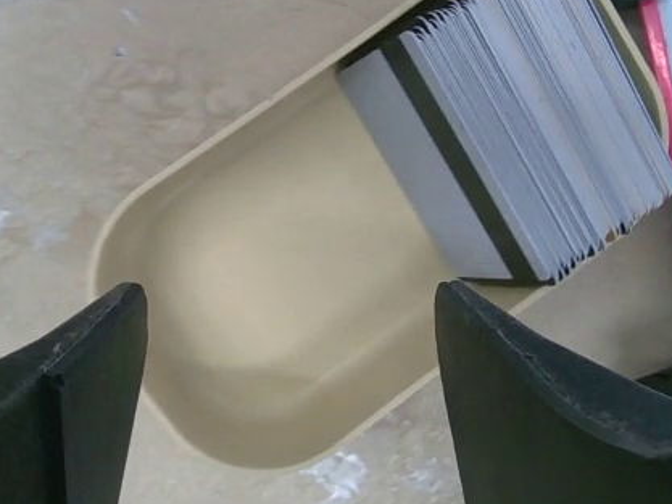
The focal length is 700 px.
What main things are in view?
tray, stack of cards, two dark gripper fingers
Ignore everything else; how wide is the cards at pixel x=529, y=108, in centimetres? Tell me briefly.
8.1cm wide.
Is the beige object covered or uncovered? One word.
uncovered
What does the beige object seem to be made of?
smooth plastic
